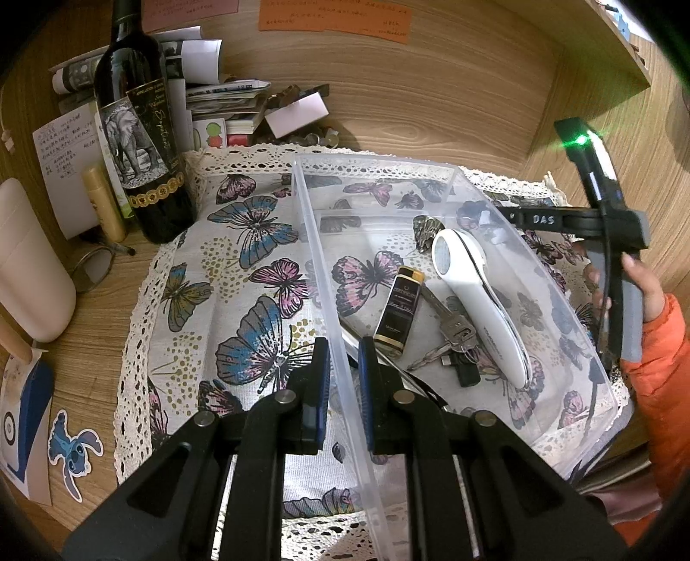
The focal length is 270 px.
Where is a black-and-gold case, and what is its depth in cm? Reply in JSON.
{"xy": [397, 311], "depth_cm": 18.0}
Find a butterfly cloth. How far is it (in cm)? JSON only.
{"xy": [242, 276], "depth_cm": 20.2}
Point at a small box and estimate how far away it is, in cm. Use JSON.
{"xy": [293, 112], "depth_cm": 26.6}
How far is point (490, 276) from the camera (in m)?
0.209
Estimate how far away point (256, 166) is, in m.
0.269
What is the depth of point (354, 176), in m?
0.217
